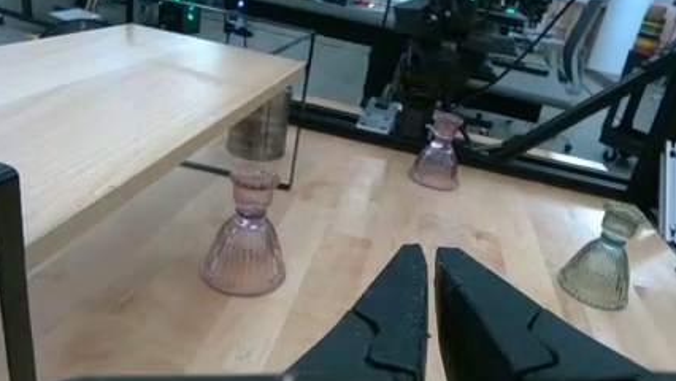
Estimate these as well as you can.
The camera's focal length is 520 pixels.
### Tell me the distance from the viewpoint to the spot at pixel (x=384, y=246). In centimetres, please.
51.6

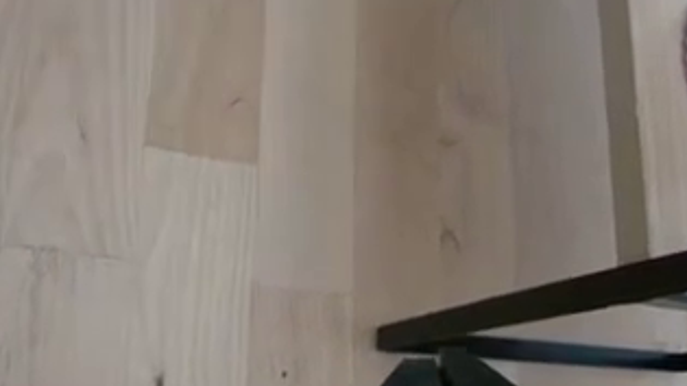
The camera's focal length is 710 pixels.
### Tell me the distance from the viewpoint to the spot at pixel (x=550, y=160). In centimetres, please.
39.9

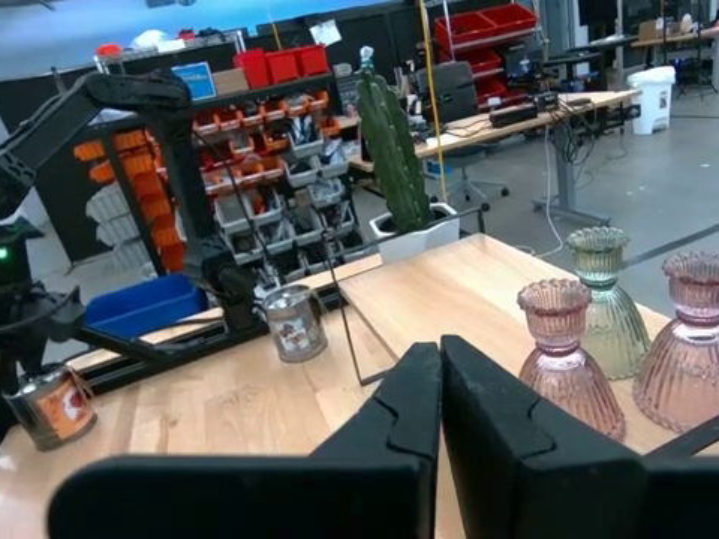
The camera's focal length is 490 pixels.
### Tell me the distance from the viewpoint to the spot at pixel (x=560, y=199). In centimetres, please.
302.4

